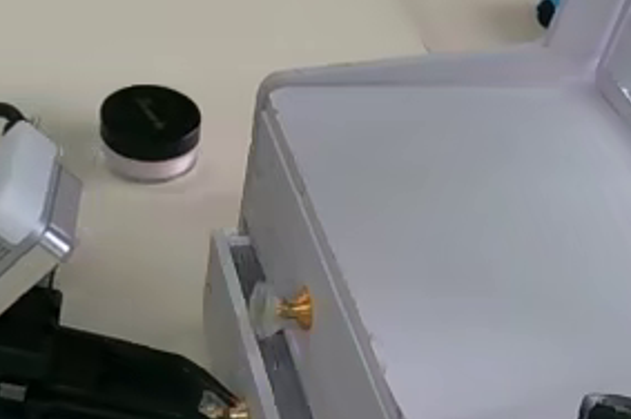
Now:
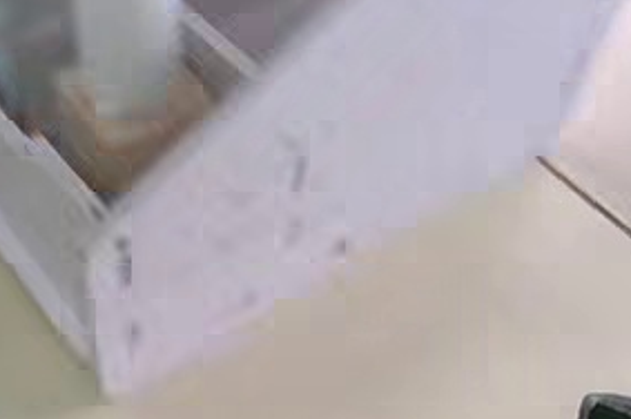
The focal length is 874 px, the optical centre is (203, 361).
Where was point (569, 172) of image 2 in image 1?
out of view
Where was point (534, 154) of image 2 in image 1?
out of view
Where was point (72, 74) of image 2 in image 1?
out of view
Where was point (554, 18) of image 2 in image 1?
out of view
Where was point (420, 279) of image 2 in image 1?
out of view
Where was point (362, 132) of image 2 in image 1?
out of view
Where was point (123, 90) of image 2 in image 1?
out of view
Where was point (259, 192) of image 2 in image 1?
out of view
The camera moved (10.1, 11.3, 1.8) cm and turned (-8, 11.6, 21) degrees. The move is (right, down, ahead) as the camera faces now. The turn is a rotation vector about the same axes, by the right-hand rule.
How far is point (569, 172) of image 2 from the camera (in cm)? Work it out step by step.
In image 1: out of view, so can't triangulate
Depth ≈ 30.3 cm
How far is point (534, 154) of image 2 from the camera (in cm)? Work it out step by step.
In image 1: out of view, so can't triangulate
Depth ≈ 30.3 cm
